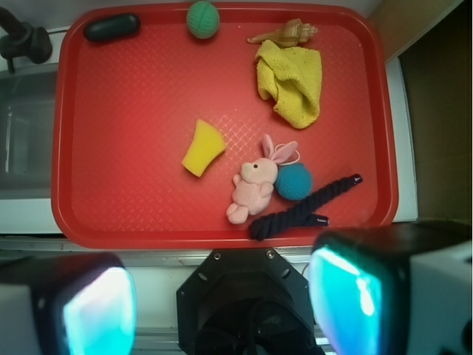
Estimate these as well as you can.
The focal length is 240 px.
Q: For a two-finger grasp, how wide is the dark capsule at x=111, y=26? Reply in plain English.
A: About 3 cm.
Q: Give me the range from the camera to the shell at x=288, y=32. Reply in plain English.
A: Maybe 29 cm.
